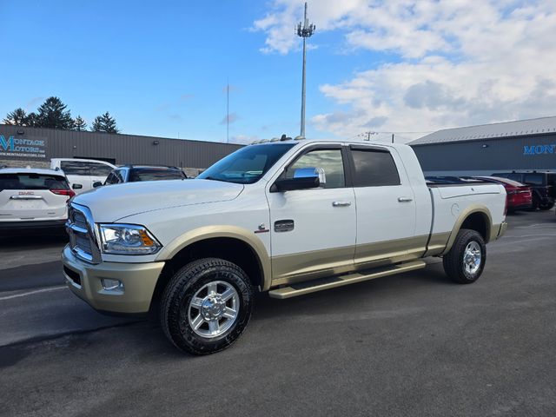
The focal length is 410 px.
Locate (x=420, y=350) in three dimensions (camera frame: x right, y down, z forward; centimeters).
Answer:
(126, 125, 360)

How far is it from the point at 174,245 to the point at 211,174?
59.9 inches

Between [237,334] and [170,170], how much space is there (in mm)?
7178

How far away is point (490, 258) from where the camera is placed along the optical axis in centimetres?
767

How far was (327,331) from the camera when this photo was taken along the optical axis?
159 inches

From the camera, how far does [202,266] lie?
344 centimetres

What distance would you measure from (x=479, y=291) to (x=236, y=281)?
3.59 metres

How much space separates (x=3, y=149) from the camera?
28.6 m

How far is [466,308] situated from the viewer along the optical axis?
472cm

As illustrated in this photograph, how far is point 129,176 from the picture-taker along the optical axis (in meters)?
9.28

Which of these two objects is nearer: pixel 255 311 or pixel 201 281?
pixel 201 281

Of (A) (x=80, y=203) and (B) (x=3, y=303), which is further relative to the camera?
(B) (x=3, y=303)

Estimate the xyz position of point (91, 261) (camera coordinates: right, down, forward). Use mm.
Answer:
(-1500, 423, 3293)

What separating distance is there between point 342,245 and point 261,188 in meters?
1.14

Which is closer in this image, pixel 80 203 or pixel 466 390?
pixel 466 390

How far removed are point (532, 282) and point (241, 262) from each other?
4472mm

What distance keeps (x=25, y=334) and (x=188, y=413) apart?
220 centimetres

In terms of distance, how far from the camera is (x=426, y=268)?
685 cm

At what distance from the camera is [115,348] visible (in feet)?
11.9

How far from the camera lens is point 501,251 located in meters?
8.38

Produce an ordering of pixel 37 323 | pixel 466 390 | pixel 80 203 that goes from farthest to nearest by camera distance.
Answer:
pixel 37 323 > pixel 80 203 > pixel 466 390

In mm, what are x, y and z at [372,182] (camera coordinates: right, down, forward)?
(1080, -294, 4684)

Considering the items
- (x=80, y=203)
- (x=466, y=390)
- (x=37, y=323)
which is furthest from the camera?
(x=37, y=323)
